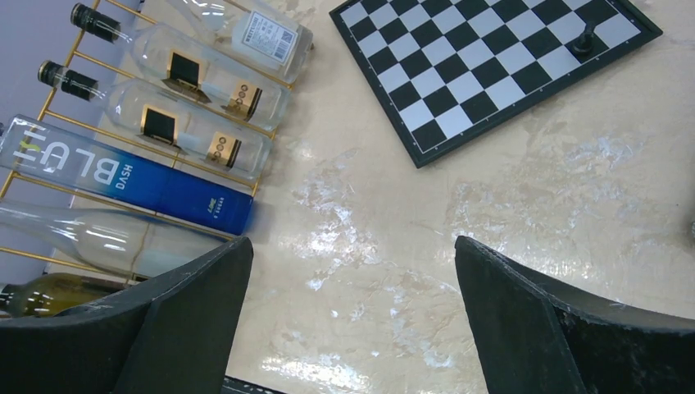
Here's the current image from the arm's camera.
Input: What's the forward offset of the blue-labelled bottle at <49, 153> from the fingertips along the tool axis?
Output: 230mm.
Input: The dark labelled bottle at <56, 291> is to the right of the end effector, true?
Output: Nope.
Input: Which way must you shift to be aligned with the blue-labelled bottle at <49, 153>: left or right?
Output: Left.
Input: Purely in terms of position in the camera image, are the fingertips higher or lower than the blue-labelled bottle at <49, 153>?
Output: Lower.
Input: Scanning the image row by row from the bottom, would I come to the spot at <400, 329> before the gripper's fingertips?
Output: Yep.
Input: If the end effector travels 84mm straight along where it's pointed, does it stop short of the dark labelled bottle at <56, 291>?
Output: Yep.
